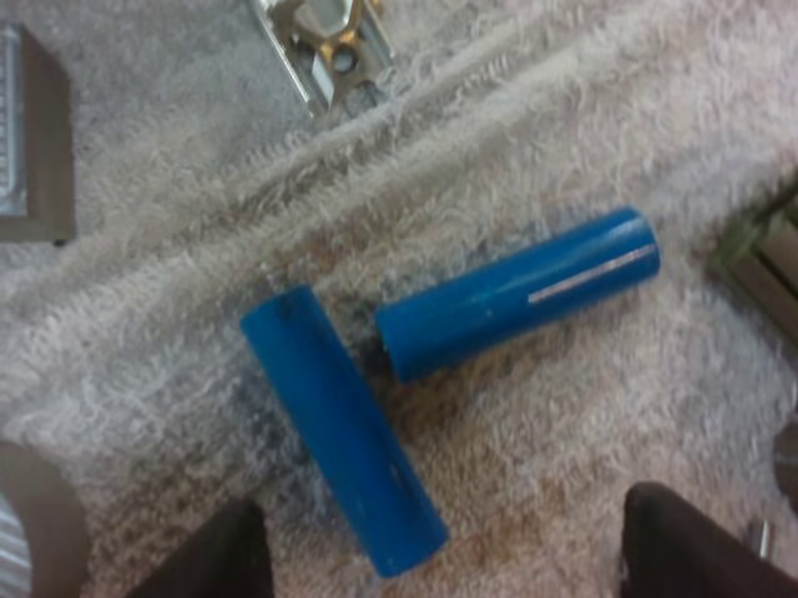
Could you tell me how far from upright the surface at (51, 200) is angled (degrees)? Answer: 2
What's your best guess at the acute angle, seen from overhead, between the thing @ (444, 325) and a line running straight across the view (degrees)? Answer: 23
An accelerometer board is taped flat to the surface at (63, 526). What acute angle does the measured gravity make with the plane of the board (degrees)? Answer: 1
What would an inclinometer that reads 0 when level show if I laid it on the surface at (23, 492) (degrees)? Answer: 90
